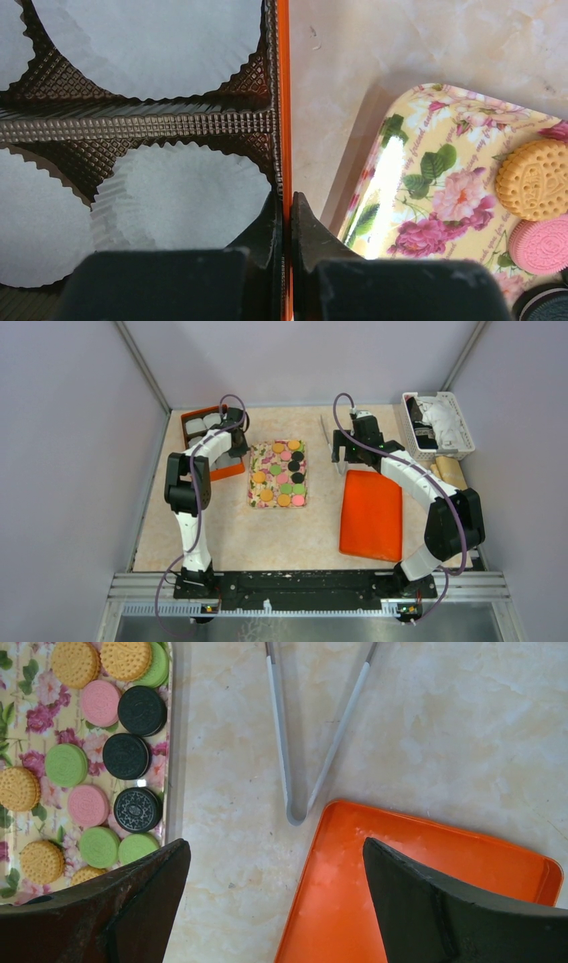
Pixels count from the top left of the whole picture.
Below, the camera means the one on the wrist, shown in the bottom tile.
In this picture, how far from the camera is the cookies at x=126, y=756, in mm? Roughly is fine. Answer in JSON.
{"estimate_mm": 279}

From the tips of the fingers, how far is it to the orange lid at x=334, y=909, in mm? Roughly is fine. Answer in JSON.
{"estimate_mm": 159}

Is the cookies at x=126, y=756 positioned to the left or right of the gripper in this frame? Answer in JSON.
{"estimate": "left"}

